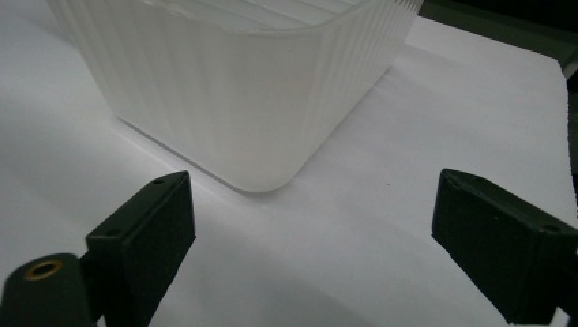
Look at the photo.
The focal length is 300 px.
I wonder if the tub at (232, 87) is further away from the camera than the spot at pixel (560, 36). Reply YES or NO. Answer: NO
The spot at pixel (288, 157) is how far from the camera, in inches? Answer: 5.3 in
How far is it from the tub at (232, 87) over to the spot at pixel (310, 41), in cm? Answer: 3.3 cm
